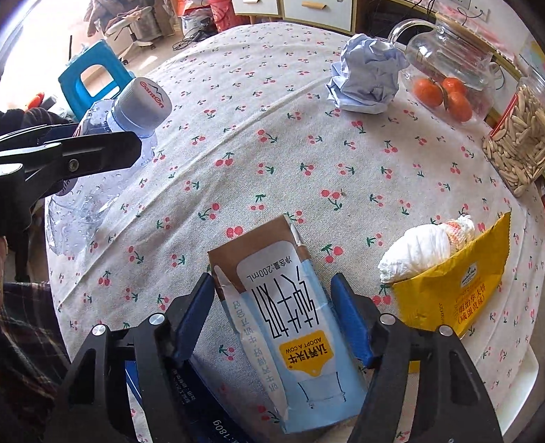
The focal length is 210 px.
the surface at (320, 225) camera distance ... 5.8 inches.
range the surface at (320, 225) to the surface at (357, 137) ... 3.8 inches.
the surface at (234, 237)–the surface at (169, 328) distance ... 3.4 inches.
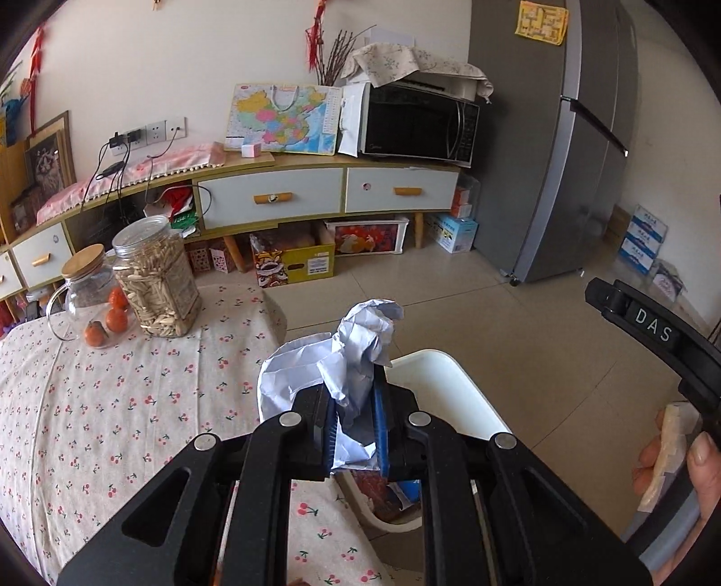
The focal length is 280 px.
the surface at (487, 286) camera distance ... 41.2 inches.
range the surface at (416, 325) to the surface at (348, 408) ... 30.8 inches.
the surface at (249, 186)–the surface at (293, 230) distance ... 12.8 inches.
